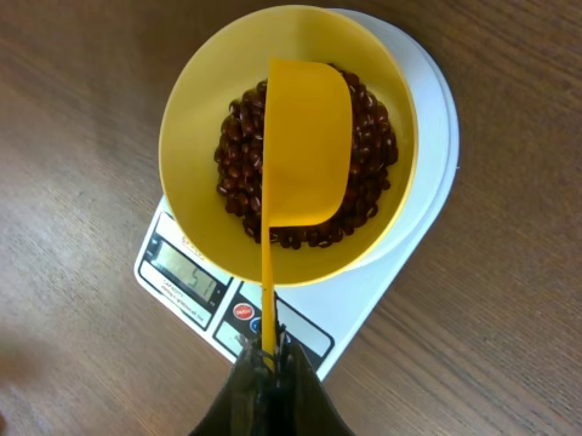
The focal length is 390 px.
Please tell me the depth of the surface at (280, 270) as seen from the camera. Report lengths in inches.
It's about 7.3 inches away.
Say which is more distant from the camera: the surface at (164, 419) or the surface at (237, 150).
The farther one is the surface at (164, 419).
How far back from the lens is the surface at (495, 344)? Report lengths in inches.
Roughly 8.7 inches from the viewpoint.
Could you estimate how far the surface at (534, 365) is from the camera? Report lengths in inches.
The camera is 8.4 inches from the surface at (534, 365).
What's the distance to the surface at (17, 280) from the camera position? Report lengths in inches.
Depth: 13.7 inches.
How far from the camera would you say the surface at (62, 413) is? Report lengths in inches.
About 13.2 inches.
